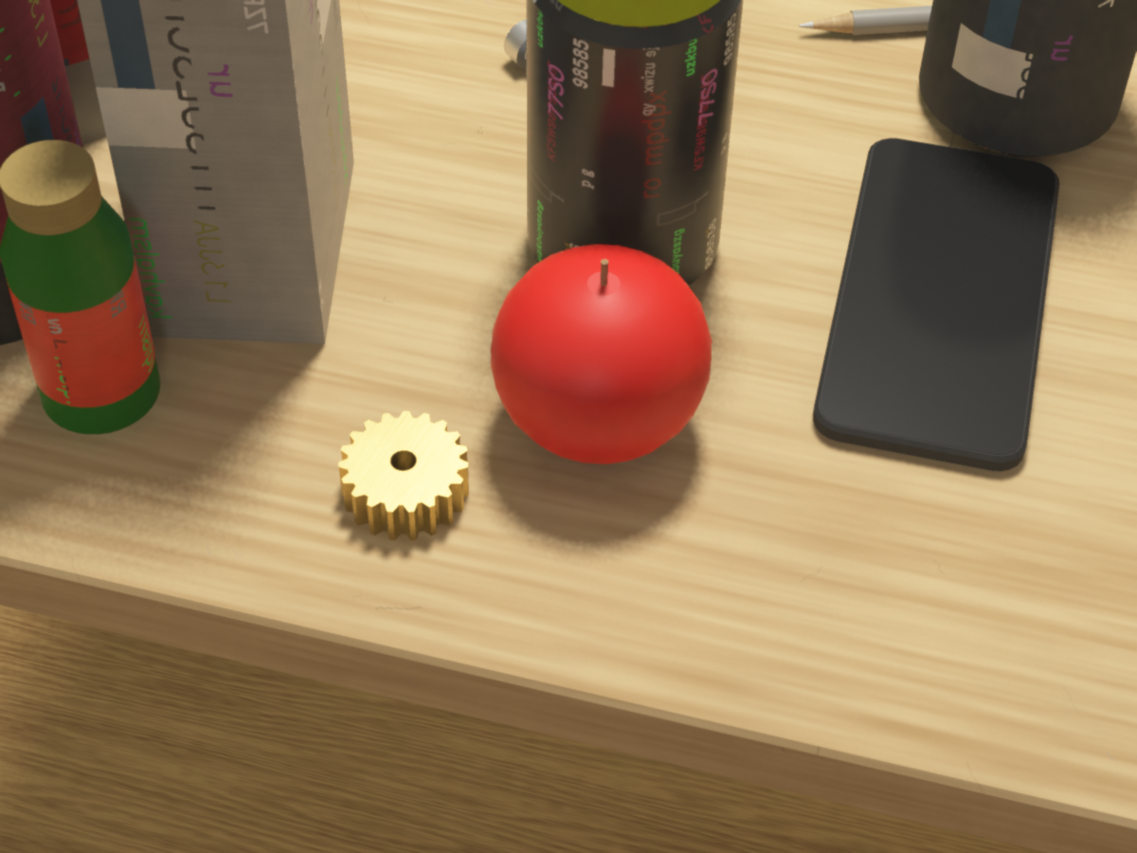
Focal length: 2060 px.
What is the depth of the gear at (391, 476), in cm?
69.7
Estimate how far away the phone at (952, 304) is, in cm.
74.4
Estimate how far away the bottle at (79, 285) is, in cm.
67.0
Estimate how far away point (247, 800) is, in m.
1.412
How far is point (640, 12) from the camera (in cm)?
65.8
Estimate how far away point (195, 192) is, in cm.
69.4
